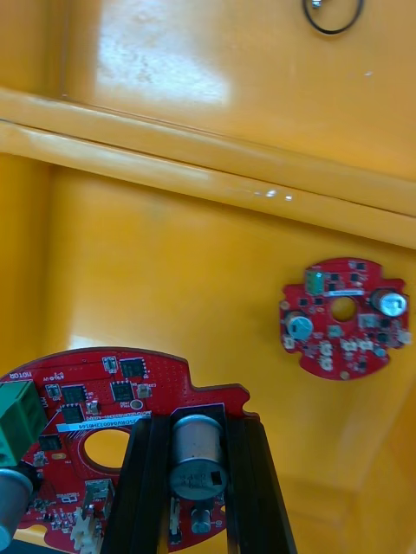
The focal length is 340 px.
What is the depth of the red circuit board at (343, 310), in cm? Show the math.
True size ≈ 9.0 cm
Edges: (341, 259), (347, 379)
Size in the image = √((347 − 341)² + (379 − 259)²) = 120 px
Distance = focal length × true size / size in the image = 340 × 9.0 / 120 = 25.5 cm
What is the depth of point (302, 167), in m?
0.165
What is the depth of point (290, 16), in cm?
20.2
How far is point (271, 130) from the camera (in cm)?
22.2
